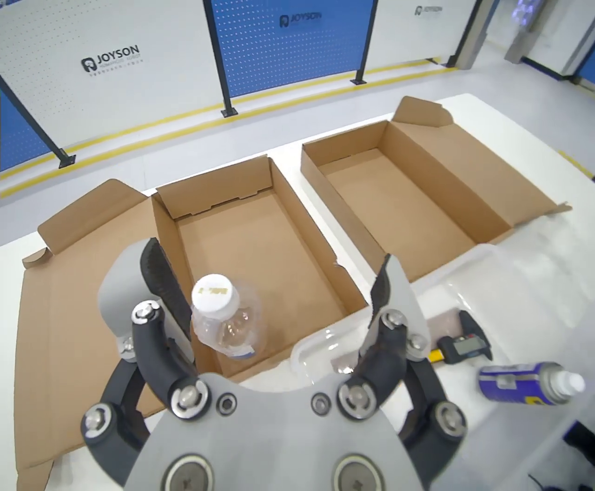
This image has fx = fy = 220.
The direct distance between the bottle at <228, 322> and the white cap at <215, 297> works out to 2.5 centimeters.
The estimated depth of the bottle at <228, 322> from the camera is 18.7 centimeters.
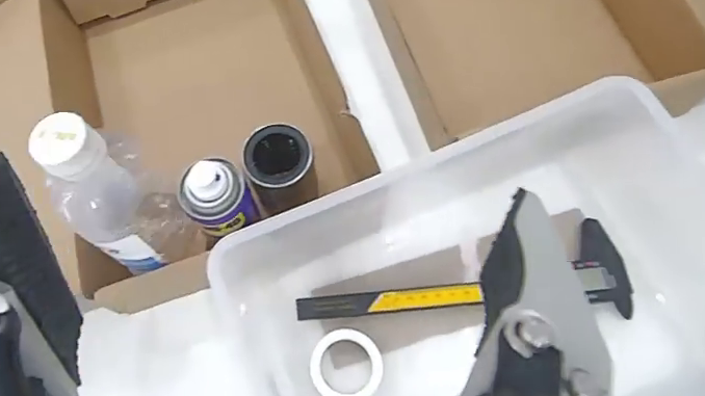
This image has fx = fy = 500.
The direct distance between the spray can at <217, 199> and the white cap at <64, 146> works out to 9.9 centimeters.
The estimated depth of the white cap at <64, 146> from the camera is 24.0 centimeters.
